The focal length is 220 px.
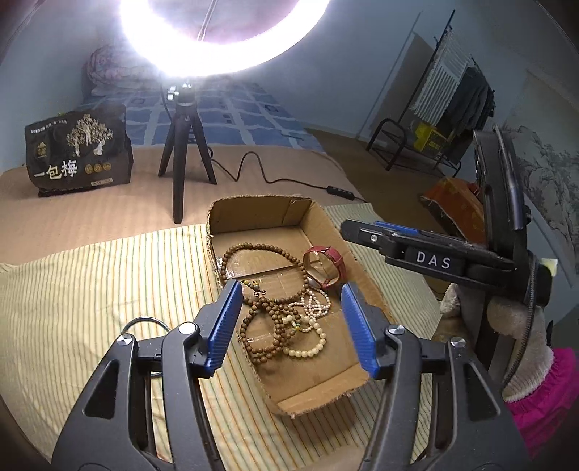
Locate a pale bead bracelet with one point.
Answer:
[307, 344]

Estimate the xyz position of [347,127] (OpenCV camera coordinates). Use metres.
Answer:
(0.541, -0.942, 1.891)

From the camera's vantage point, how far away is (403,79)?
1579mm

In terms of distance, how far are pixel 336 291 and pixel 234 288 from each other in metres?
0.227

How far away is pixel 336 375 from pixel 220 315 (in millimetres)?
210

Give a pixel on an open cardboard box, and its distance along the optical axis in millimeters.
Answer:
(260, 214), 324 millimeters

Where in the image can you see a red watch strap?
(325, 261)

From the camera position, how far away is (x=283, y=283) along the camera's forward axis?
29.1cm

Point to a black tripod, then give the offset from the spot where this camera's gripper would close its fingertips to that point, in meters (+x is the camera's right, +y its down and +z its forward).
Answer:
[181,156], offset (-0.154, -0.137, 0.149)

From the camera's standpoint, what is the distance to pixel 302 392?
196 millimetres

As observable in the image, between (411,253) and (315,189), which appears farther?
(315,189)

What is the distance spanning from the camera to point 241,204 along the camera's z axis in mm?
296

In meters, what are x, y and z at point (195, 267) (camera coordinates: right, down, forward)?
(-0.122, 0.050, 0.268)

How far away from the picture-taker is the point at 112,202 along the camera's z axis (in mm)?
287

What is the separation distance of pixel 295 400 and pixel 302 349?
6.5cm

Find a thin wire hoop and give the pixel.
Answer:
[144,324]

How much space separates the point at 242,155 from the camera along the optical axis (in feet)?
1.613

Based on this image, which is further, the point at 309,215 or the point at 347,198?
the point at 347,198

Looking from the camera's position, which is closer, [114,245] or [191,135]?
[114,245]

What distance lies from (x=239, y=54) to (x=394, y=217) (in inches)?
47.73

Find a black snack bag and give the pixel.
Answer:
(77, 152)

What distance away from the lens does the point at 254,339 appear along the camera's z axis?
22.6 centimetres

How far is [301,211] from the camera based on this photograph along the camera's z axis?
354mm
